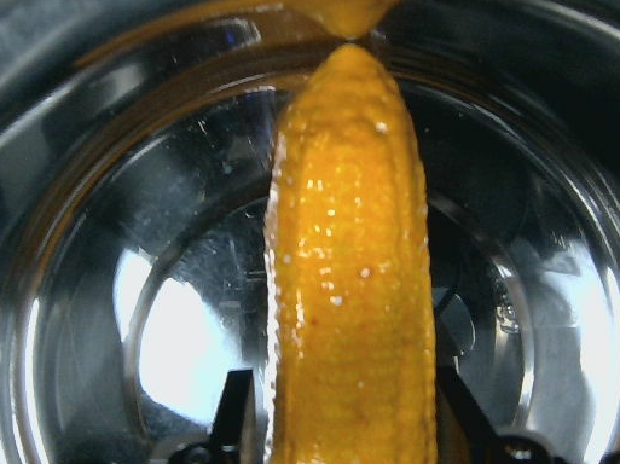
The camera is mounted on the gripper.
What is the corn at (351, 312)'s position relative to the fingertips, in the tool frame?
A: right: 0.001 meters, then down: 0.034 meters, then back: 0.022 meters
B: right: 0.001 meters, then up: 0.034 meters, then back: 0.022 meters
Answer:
B
